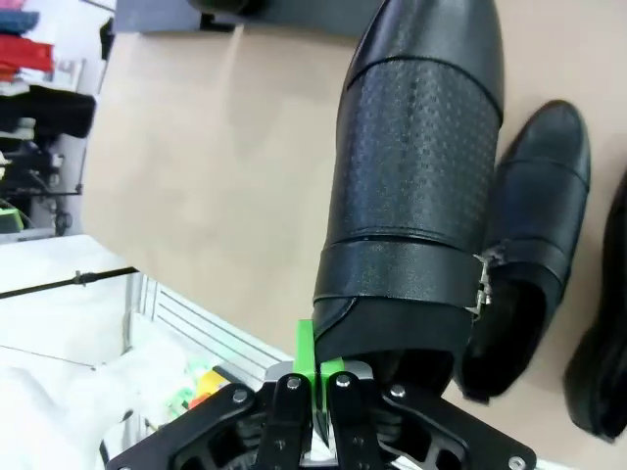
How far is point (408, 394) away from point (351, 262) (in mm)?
48

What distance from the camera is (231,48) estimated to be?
408mm

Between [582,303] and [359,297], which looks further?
[582,303]

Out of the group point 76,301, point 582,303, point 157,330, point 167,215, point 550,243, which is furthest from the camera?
point 76,301

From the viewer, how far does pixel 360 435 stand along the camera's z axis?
8.1 cm

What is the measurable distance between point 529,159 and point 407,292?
0.233m

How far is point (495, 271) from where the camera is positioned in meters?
0.242

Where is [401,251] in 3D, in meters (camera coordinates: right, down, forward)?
(0.029, 0.003, 0.115)

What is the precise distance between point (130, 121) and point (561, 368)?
679mm

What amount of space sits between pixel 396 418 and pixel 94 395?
610 millimetres

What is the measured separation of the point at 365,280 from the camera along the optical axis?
4.60 inches

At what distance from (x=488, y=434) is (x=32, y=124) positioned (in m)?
1.817

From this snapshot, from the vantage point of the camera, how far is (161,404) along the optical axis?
62.4cm

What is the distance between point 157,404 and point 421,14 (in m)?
0.741

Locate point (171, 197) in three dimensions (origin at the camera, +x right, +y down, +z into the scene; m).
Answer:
(-0.201, -0.063, 0.474)

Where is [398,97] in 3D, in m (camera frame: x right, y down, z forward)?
(0.031, -0.053, 0.120)

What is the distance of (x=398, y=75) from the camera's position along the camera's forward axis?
12.0cm

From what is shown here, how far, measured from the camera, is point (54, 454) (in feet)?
1.176

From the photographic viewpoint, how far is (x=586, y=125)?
258mm

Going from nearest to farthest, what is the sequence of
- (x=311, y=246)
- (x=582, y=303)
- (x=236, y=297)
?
(x=582, y=303), (x=311, y=246), (x=236, y=297)

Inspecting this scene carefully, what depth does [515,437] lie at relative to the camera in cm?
31.5

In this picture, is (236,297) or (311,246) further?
(236,297)
